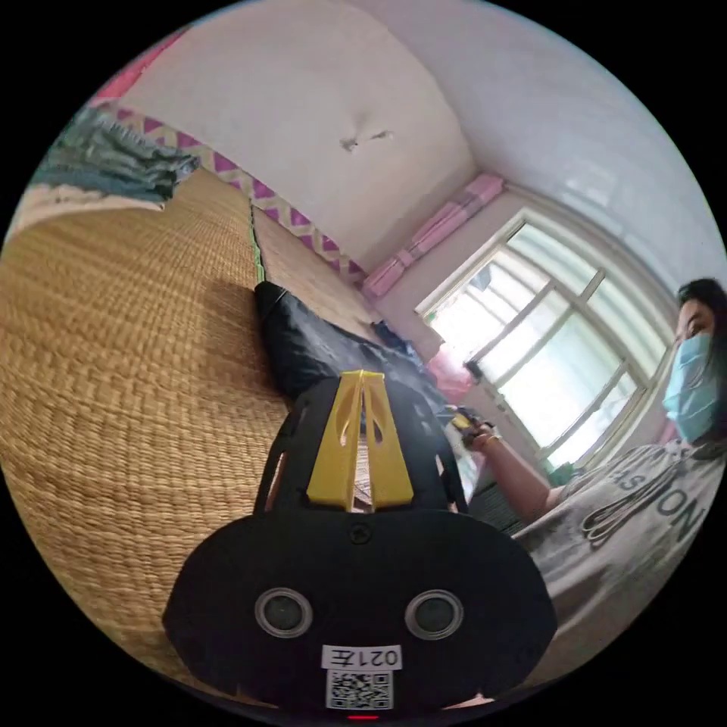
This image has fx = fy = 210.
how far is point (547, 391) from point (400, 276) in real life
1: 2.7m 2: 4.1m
1
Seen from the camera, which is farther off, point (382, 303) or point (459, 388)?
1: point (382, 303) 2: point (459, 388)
1
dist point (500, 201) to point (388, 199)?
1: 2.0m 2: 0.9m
1
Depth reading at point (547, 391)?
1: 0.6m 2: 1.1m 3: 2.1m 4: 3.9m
3
